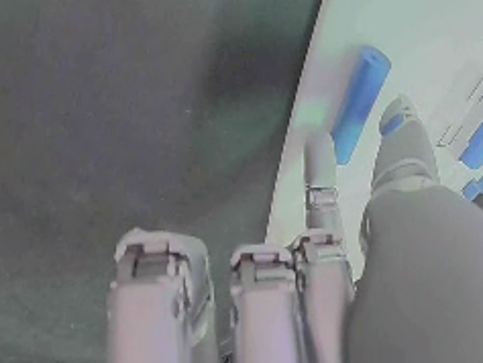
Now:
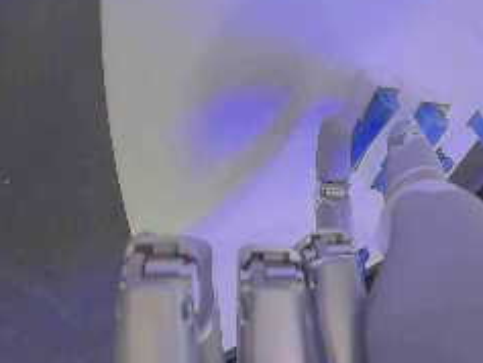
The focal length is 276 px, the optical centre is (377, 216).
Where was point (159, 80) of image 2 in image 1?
[353, 46]
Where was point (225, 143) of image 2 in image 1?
[375, 105]
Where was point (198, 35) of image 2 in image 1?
[387, 19]
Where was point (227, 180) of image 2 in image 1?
[364, 137]
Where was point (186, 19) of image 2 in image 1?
[383, 5]
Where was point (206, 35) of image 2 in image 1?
[391, 20]
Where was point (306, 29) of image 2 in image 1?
[447, 27]
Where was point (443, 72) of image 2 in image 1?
out of view
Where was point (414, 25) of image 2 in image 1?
out of view
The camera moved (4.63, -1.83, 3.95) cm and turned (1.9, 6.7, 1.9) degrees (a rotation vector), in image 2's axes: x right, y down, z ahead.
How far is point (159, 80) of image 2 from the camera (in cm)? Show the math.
Match in image 1: (353, 46)
Lens distortion: too large to triangulate
Depth by eye ≈ 7.0 cm
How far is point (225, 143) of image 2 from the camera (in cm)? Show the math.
Match in image 1: (375, 105)
Lens distortion: too large to triangulate
Depth by eye ≈ 10.8 cm
